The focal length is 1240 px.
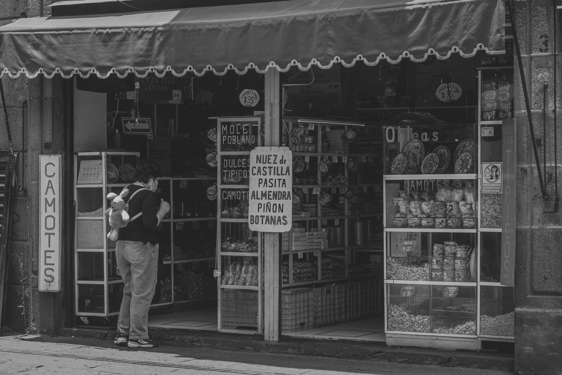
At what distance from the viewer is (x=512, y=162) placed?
11524mm

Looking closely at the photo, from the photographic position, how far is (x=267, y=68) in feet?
40.3

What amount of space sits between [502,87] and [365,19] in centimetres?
167

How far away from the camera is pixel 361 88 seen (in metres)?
19.6

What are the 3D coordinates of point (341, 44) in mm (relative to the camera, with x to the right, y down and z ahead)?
(577, -1357, 11765)

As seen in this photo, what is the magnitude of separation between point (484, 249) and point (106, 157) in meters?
5.15

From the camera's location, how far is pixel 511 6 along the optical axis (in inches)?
437

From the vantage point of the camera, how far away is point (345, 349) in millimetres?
13007

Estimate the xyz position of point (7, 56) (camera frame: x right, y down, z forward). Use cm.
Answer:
(-306, -146, 1379)

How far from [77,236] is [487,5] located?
264 inches

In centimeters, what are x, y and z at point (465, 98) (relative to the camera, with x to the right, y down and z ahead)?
(265, -128, 1775)

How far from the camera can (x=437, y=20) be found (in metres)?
11.1

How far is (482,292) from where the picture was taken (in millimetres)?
12519

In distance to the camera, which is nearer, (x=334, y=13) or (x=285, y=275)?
(x=334, y=13)

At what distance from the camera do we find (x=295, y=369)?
40.2 ft

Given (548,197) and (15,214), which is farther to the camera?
(15,214)

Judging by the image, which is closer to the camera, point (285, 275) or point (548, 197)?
point (548, 197)

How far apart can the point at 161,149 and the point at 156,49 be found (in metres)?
4.74

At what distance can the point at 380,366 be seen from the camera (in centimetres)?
1242

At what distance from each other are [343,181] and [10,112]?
14.2 feet

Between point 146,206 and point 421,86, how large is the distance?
6.78 meters
